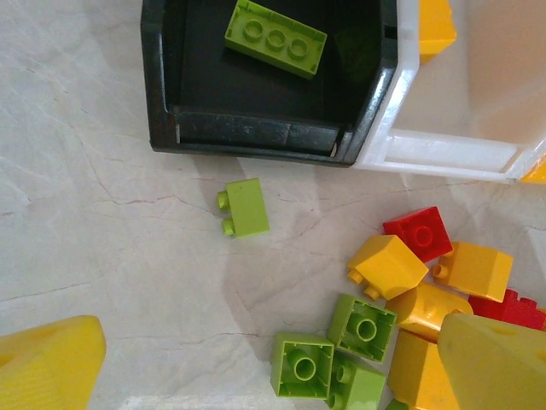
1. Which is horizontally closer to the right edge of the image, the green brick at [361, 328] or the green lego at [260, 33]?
the green brick
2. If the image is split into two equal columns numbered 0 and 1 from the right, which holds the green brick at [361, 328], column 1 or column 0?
column 0
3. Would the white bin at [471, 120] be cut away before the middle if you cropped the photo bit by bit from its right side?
yes
